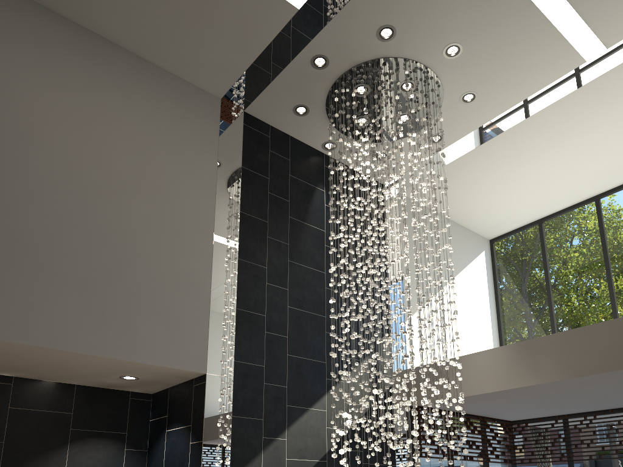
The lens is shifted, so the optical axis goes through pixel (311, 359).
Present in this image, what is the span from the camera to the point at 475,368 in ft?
20.1

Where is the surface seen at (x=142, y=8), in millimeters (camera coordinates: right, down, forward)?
(-1529, -3182, 4750)

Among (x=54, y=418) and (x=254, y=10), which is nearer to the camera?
(x=254, y=10)

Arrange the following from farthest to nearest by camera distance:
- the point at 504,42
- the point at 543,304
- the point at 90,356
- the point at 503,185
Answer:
1. the point at 543,304
2. the point at 503,185
3. the point at 504,42
4. the point at 90,356

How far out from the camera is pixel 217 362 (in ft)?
16.8

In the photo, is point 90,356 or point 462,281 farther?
point 462,281

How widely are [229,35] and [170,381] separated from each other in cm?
341

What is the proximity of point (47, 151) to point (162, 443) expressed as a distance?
9.70 ft

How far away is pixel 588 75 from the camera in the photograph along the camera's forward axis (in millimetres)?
5502

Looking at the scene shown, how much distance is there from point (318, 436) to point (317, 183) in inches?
124

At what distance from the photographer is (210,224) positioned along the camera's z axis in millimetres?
5403

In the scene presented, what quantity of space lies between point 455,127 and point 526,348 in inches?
110

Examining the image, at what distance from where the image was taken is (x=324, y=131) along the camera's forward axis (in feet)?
20.8

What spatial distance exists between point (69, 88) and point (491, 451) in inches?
267

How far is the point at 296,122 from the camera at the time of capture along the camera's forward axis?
20.3 ft

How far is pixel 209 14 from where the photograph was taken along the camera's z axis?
4812mm

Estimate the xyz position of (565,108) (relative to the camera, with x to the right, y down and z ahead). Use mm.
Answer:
(2893, -2859, 5974)

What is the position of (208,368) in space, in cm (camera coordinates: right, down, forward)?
(-99, 9, 505)

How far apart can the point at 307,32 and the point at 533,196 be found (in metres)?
4.34

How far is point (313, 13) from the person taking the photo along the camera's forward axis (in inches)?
189

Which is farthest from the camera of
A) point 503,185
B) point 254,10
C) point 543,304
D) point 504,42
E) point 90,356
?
point 543,304

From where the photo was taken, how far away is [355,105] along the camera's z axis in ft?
17.9

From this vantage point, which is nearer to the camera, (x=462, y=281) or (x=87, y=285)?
(x=87, y=285)
